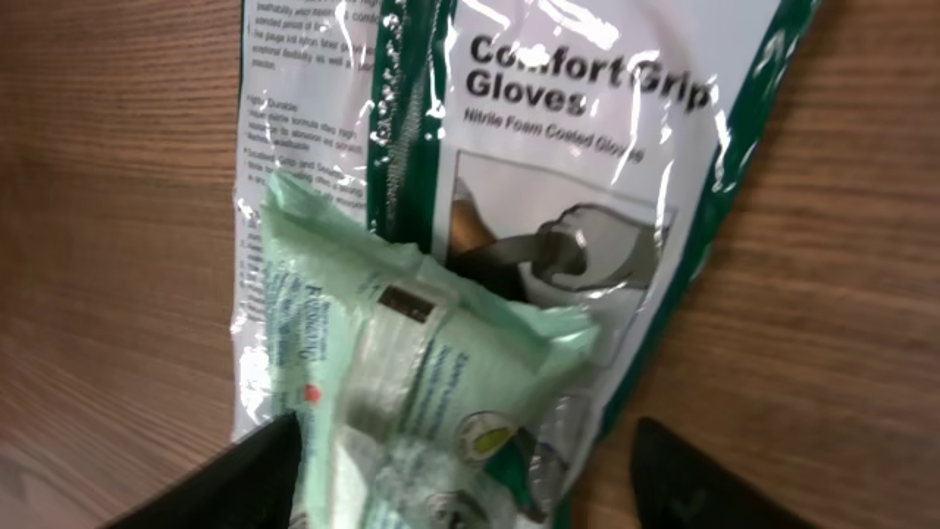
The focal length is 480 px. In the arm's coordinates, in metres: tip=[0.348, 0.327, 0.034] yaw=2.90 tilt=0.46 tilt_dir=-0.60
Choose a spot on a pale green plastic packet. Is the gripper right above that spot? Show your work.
Pale green plastic packet: at (419, 368)
Going straight down, the gripper lands at: (464, 437)
Error right in the picture ≈ -0.007 m
Error up in the picture ≈ 0.016 m
Picture right, in the arm's axes = (cos(yaw), sin(yaw)) = (cos(2.90), sin(2.90)) = (-0.971, 0.239)
Picture up, in the arm's axes = (-sin(yaw), cos(yaw)) = (-0.239, -0.971)
Move = error right · picture right + error up · picture up = -0.007 · (-0.971, 0.239) + 0.016 · (-0.239, -0.971) = (0.003, -0.017) m
Target = tip + move = (0.348, 0.327) + (0.003, -0.017) = (0.351, 0.310) m
Distance to move = √(0.003² + (-0.017)²) = 0.017 m
Lined up (within 0.02 m)? 0.017 < 0.02, so yes
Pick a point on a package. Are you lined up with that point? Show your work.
Package: at (523, 132)
Going straight down, the gripper lands at: (464, 437)
Error right in the picture ≈ 0.000 m
Error up in the picture ≈ 0.059 m
Picture right, in the arm's axes = (cos(yaw), sin(yaw)) = (cos(2.90), sin(2.90)) = (-0.971, 0.239)
Picture up, in the arm's axes = (-sin(yaw), cos(yaw)) = (-0.239, -0.971)
Move = error right · picture right + error up · picture up = 0.000 · (-0.971, 0.239) + 0.059 · (-0.239, -0.971) = (-0.014, -0.057) m
Target = tip + move = (0.348, 0.327) + (-0.014, -0.057) = (0.334, 0.270) m
Distance to move = √((-0.014)² + (-0.057)²) = 0.059 m
Lined up (within 0.02 m)? 0.059 ≥ 0.02, so no
